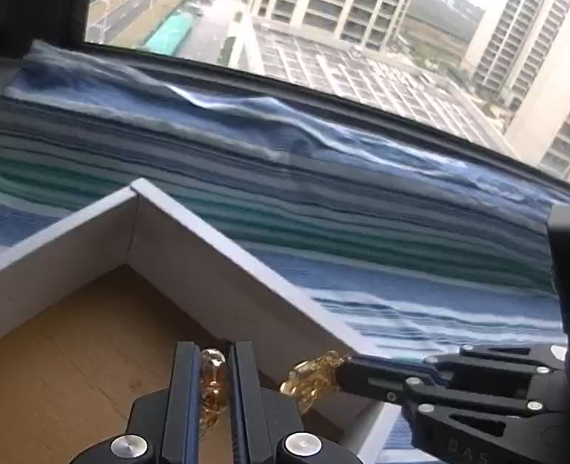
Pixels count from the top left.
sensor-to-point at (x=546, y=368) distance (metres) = 0.195
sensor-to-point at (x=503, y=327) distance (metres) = 0.624
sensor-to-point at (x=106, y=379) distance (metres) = 0.368
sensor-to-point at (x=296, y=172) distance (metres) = 0.546
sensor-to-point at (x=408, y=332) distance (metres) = 0.548
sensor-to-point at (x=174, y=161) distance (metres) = 0.509
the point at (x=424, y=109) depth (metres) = 0.719
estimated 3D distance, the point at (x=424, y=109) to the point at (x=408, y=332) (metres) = 0.374
